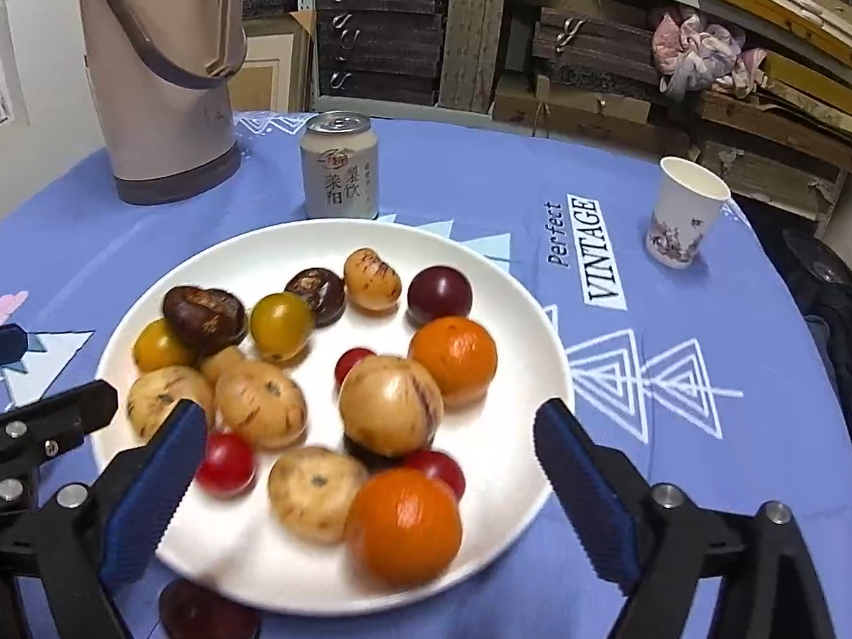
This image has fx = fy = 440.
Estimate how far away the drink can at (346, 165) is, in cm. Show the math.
Physical size ≈ 6.2 cm
Edges: (301, 165), (377, 165)
Size in the image = 377 - 301 = 76 px
Depth = focal length * physical size / size in the image = 440 * 6.2 / 76 = 35.9 cm
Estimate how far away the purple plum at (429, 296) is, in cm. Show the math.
Physical size ≈ 4.0 cm
Edges: (407, 302), (471, 286)
Size in the image = sqrt((471 - 407)^2 + (302 - 286)^2) = 66 px
Depth = focal length * physical size / size in the image = 440 * 4.0 / 66 = 26.7 cm
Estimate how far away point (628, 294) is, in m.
0.311
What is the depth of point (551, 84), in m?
1.099
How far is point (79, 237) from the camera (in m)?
0.384
